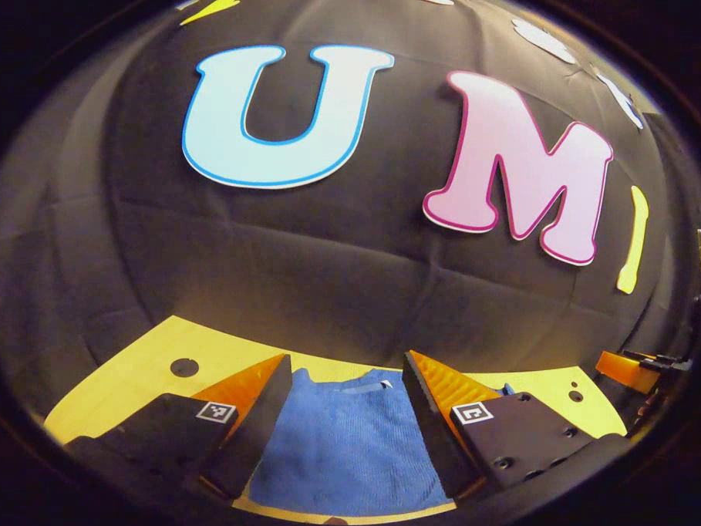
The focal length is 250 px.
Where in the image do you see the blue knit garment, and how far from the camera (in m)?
(347,446), 0.238 m

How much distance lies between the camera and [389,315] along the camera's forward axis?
0.386 meters

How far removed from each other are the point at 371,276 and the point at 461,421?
300 millimetres

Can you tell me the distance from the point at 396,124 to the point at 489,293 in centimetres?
32.7

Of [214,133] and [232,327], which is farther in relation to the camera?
[232,327]

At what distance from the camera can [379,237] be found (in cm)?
34.1

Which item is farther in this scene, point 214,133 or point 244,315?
point 244,315

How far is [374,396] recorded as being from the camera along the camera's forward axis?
342 millimetres

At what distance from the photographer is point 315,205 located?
332 millimetres

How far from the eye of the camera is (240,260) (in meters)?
0.367

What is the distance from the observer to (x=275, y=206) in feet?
1.098

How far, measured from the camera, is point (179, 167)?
316 millimetres

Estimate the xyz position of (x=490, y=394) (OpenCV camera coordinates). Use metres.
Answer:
(0.067, 0.070, 0.087)

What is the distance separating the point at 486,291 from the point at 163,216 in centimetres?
58.6

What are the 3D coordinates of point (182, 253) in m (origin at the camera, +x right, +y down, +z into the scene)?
(-0.303, -0.022, 0.370)

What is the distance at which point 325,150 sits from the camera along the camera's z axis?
0.992 feet

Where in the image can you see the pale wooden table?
(123, 385)

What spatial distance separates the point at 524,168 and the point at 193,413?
0.454 m

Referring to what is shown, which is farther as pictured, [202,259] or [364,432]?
[202,259]
